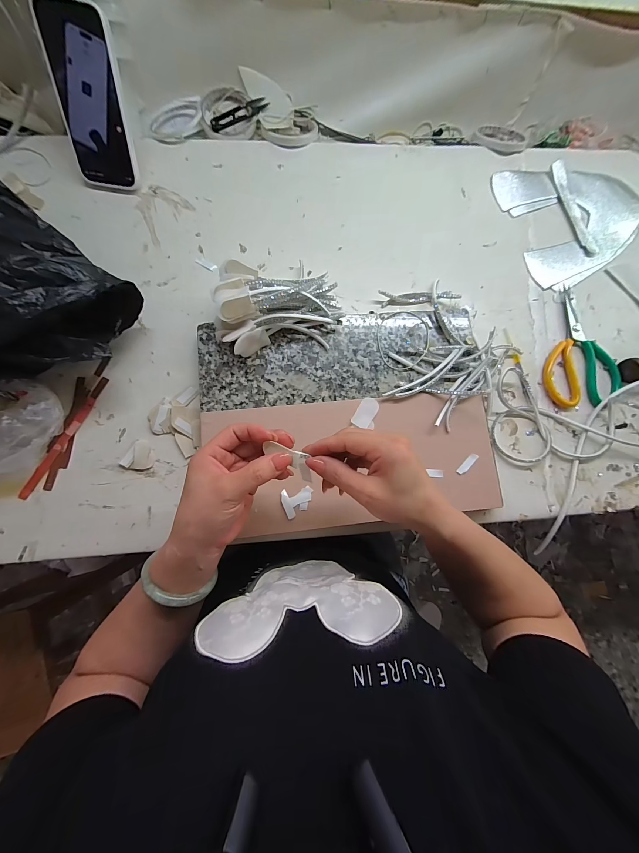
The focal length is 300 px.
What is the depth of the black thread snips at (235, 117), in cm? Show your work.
Opposite edges: (210, 127), (268, 102)
Actual size ≈ 10.3 cm
Apparent size = √((268 − 210)² + (127 − 102)²) = 63 px
Depth = focal length × actual size / apparent size = 300 × 10.3 / 63 = 49.0 cm
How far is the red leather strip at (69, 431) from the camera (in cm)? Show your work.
Opposite edges: (105, 377), (23, 500)
Actual size ≈ 18.9 cm
Apparent size = √((105 − 23)² + (500 − 377)²) = 148 px
Depth = focal length × actual size / apparent size = 300 × 18.9 / 148 = 38.3 cm
